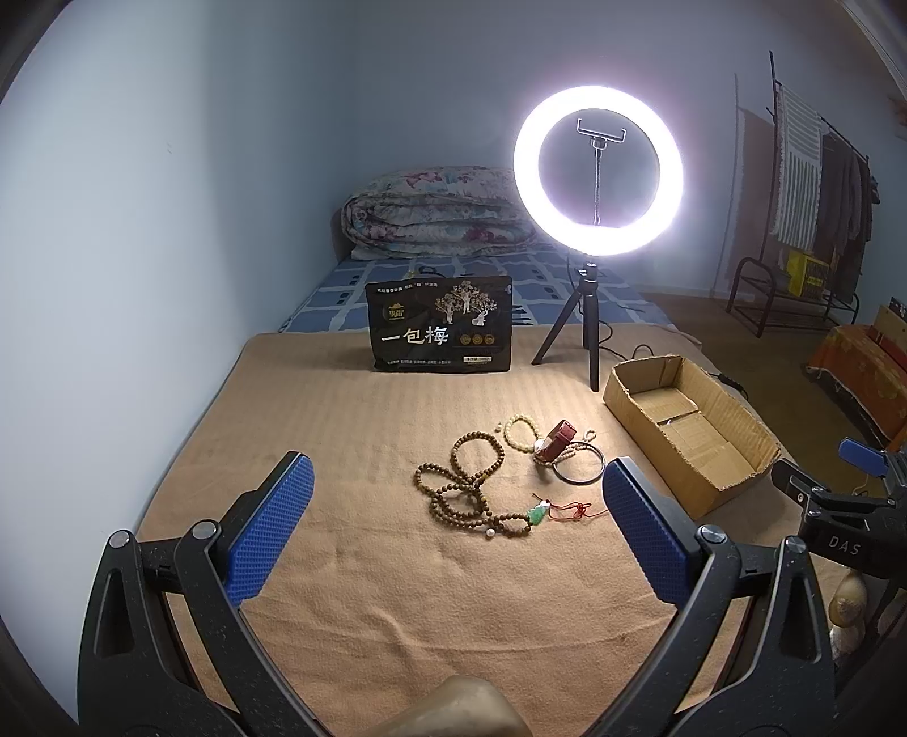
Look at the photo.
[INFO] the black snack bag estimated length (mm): 235
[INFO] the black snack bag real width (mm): 160
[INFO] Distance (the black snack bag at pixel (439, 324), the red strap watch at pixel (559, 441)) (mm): 280
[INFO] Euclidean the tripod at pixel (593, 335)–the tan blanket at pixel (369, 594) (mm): 483
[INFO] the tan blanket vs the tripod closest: tan blanket
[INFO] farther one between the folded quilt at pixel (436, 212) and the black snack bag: folded quilt
